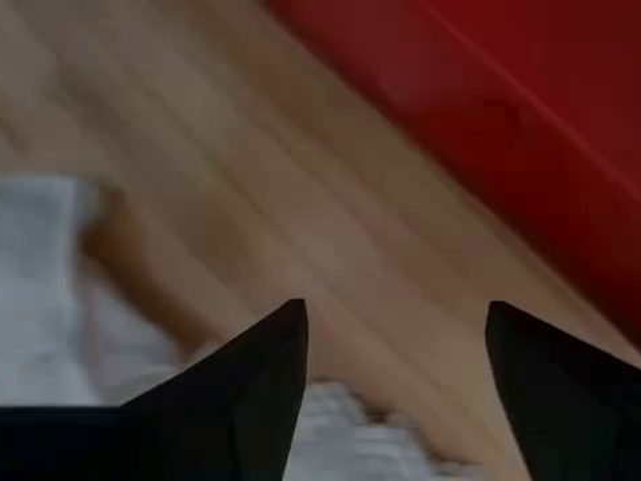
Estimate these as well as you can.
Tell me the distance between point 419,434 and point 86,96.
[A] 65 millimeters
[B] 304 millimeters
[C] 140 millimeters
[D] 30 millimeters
[B] 304 millimeters
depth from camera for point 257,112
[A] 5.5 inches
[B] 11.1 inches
[B] 11.1 inches
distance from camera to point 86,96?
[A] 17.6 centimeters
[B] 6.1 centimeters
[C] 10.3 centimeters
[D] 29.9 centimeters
[D] 29.9 centimeters
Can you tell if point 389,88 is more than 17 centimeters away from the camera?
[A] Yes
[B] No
[A] Yes
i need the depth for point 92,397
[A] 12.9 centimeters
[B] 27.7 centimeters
[B] 27.7 centimeters
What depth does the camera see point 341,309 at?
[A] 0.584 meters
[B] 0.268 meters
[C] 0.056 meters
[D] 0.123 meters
[B] 0.268 meters
